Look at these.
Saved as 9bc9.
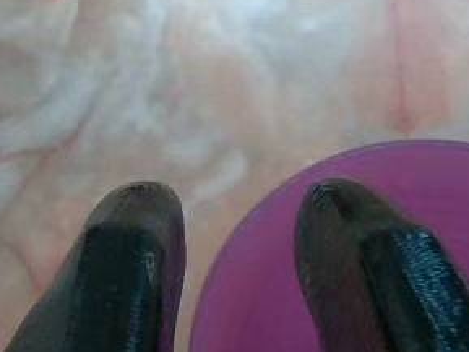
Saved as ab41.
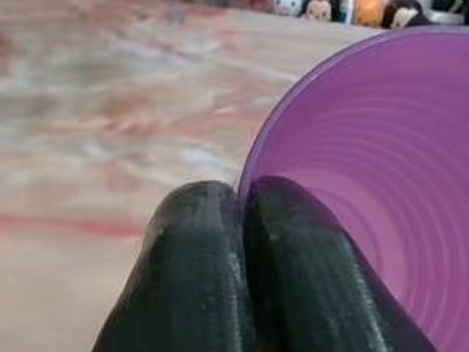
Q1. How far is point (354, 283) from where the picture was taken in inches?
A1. Approx. 2.7 inches.

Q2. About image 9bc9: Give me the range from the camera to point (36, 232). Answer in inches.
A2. Approx. 9.9 inches.

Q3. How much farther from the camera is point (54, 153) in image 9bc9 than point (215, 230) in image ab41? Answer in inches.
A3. 7.5 inches.

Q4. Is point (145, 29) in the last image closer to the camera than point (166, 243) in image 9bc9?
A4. No.

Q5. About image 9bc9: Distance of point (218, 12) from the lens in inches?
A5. Approx. 10.6 inches.

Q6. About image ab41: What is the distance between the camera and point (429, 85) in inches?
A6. Approx. 4.8 inches.

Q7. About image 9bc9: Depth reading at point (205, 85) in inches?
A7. Approx. 10.0 inches.

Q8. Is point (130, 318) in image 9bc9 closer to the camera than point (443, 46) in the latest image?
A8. Yes.

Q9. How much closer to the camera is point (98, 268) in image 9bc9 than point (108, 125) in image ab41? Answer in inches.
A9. 17.6 inches.

